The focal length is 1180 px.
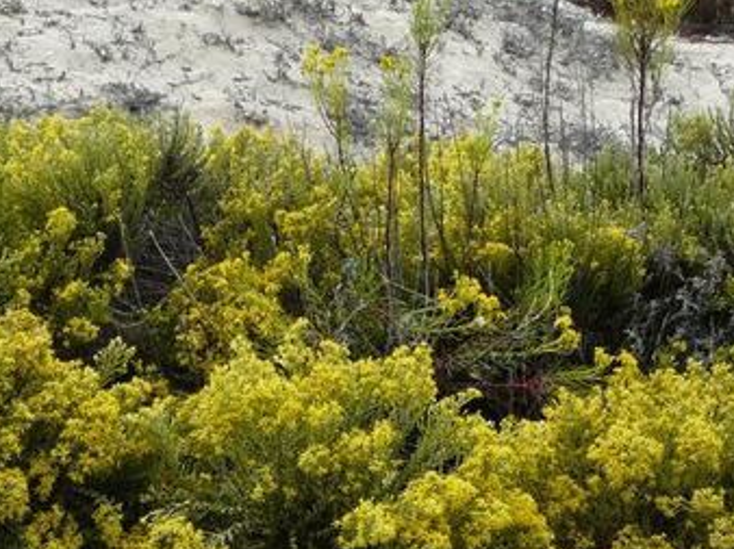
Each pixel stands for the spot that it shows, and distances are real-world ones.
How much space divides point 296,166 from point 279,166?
0.22 ft

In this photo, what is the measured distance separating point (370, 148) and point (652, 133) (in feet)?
5.60

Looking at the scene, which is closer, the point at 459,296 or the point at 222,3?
the point at 459,296

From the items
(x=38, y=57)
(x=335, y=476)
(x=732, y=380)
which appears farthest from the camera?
(x=38, y=57)

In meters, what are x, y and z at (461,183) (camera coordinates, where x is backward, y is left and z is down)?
(-3.85, -0.30, -0.30)

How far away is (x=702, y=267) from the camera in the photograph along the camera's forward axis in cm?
377

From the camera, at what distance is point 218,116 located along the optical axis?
569cm

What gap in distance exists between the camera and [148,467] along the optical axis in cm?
244

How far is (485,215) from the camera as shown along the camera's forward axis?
3.81 metres

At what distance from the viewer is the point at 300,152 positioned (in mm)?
4288

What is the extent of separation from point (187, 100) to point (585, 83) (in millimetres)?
2550

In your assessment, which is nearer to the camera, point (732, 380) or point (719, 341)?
point (732, 380)

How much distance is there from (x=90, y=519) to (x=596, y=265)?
1.82 meters

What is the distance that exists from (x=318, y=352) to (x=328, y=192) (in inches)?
34.7

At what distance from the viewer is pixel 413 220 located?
12.2ft

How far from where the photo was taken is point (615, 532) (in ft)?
8.68

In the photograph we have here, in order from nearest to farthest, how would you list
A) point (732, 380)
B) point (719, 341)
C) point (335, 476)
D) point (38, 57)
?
1. point (335, 476)
2. point (732, 380)
3. point (719, 341)
4. point (38, 57)

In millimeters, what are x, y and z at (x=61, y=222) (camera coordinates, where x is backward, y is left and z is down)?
(-3082, 811, -138)

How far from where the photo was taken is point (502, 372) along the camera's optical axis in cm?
326

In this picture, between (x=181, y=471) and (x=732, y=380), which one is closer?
(x=181, y=471)

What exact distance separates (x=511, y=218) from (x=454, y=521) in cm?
159

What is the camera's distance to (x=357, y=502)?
232cm

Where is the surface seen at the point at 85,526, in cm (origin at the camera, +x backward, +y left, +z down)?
(-240, 57, 51)
